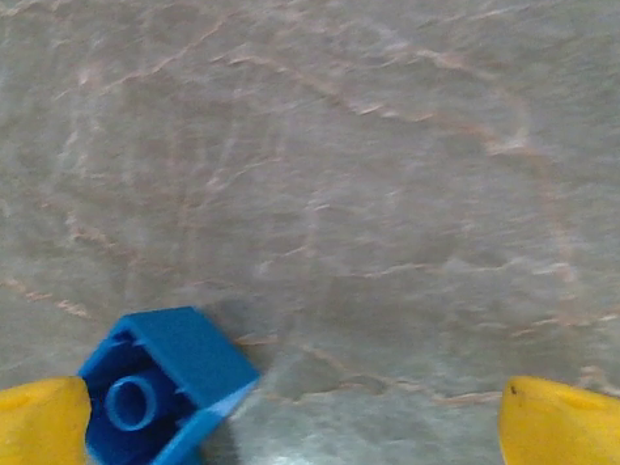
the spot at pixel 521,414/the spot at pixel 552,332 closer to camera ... spot at pixel 521,414
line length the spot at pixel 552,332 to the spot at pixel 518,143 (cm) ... 5
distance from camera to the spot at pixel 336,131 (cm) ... 16
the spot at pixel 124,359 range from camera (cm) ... 14
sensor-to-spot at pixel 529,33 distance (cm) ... 15
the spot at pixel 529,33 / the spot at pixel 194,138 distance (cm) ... 11
